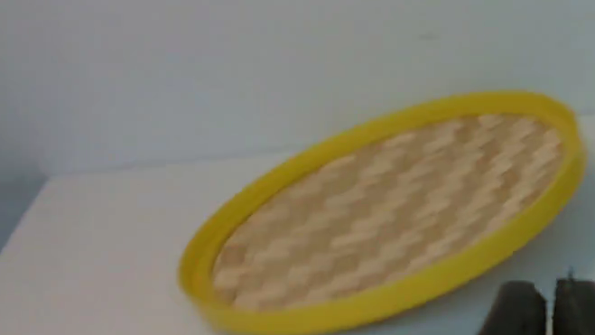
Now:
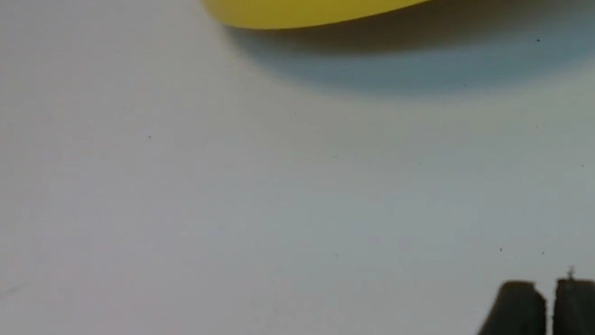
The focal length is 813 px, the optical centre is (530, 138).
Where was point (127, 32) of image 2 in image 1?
[117, 325]
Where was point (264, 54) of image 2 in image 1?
out of view
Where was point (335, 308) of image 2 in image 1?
out of view
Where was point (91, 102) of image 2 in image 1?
out of view
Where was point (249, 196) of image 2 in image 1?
out of view
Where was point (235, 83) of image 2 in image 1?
out of view
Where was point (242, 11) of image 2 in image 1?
[230, 324]
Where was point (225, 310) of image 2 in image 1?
out of view
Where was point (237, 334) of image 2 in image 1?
out of view
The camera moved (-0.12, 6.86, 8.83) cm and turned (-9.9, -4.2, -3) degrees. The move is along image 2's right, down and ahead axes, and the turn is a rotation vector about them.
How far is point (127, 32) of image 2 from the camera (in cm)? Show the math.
Match in image 1: (117, 325)
Lens distortion: small
Corrected for the turn = (117, 325) rotated by (9.9, 4.2, 3) degrees = (192, 159)
Parallax in y = 159 − 32 = 127 px
Pixels from centre = 159 − 138 = 21 px
Depth = (focal length × move down − pixels from centre × move ahead) / parallax = (813 × 6.86 − 21 × 8.83) / 127 = (5577.18 − 185.43) / 127 = 5391.75 / 127 = 42.5 cm
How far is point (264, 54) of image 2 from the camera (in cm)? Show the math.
Match in image 1: out of view, so can't triangulate
Estimated depth ≈ 40.6 cm
